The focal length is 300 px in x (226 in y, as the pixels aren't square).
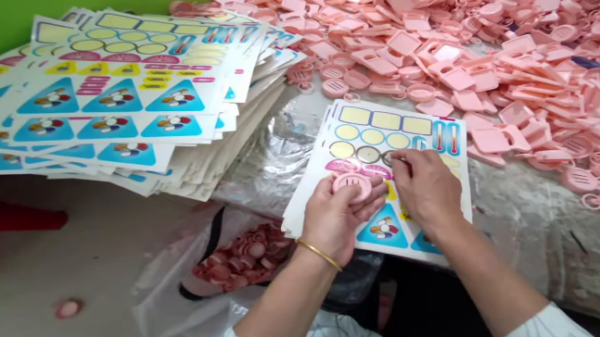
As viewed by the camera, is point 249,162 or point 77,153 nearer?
point 77,153

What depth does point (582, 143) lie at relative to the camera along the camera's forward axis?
0.41 metres

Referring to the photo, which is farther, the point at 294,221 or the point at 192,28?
the point at 192,28

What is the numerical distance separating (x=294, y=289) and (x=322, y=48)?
19.73 inches

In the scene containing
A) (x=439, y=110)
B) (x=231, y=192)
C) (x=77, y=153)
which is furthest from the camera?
(x=439, y=110)

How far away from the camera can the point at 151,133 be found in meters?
0.34

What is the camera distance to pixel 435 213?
32.3 centimetres

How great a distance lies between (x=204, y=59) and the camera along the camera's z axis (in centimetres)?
39.0

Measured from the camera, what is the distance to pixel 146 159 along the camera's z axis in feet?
1.13

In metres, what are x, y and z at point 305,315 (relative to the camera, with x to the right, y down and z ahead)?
(0.008, 0.164, 0.305)

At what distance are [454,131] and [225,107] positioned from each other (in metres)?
0.34

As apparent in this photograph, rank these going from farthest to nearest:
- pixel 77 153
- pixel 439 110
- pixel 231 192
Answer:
pixel 439 110 > pixel 231 192 > pixel 77 153

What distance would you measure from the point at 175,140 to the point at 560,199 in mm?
527

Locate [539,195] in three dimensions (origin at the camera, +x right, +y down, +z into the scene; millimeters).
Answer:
(350, 57, 404)

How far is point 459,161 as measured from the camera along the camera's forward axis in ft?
1.35

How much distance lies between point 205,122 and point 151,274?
1.372 feet

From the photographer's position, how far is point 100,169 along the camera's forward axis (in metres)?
0.36

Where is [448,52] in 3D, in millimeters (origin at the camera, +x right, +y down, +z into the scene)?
(282, -289, 481)

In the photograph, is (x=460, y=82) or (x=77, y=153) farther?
(x=460, y=82)

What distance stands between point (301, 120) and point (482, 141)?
0.29 metres

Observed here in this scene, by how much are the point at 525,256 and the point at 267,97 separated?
45.6 cm

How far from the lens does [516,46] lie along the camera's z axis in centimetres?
48.8

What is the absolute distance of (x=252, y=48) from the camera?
0.41m
